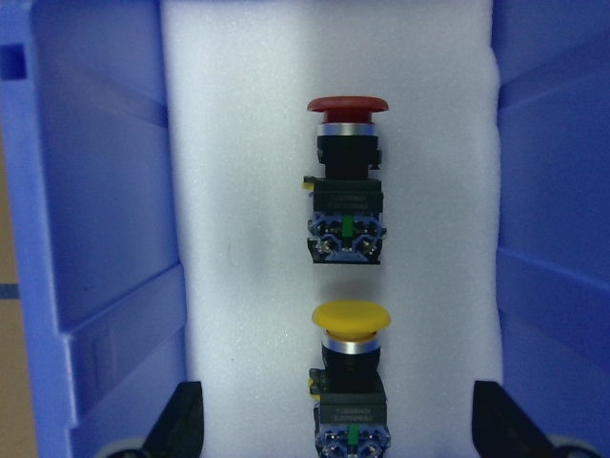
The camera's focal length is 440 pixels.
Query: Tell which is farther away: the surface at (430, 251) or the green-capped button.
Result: Not in view.
Query: Any red-capped button in view? True or false?
Result: True.
Query: How far apart are the surface at (535, 135) and the surface at (536, 231) in real space, point to point?
Result: Approximately 1.7 inches.
